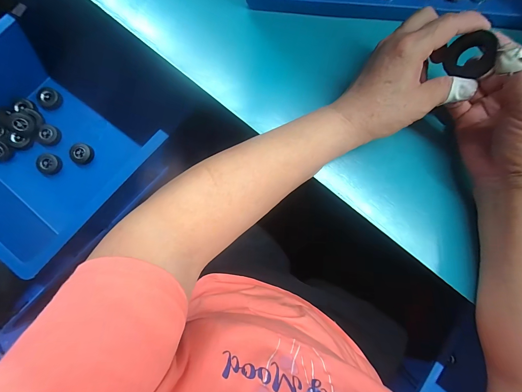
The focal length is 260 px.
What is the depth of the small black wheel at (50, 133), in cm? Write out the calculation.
Edges: (37, 134), (61, 134)
True size ≈ 4.4 cm
Size in pixels = 61 - 37 = 24 px
Depth = focal length · true size / size in pixels = 260 · 4.4 / 24 = 47.7 cm
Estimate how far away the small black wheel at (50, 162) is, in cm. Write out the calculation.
Edges: (35, 164), (62, 164)
True size ≈ 4.9 cm
Size in pixels = 62 - 35 = 27 px
Depth = focal length · true size / size in pixels = 260 · 4.9 / 27 = 47.2 cm
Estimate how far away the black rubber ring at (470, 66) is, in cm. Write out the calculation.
Edges: (442, 55), (497, 55)
True size ≈ 5.1 cm
Size in pixels = 497 - 442 = 55 px
Depth = focal length · true size / size in pixels = 260 · 5.1 / 55 = 24.1 cm
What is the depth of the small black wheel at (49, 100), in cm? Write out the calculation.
Edges: (36, 98), (62, 98)
True size ≈ 4.8 cm
Size in pixels = 62 - 36 = 26 px
Depth = focal length · true size / size in pixels = 260 · 4.8 / 26 = 48.0 cm
